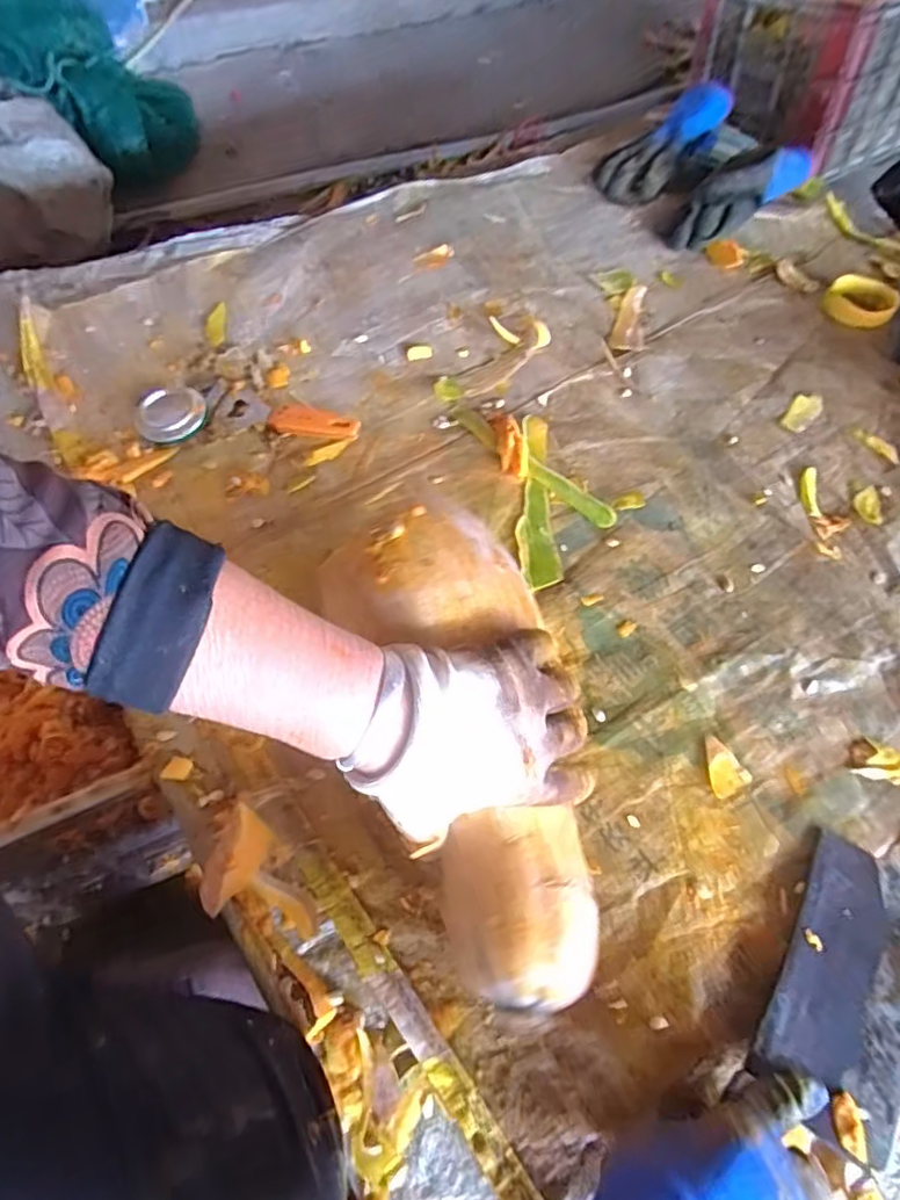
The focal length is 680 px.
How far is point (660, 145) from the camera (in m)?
0.828
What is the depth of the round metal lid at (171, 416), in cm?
61.5
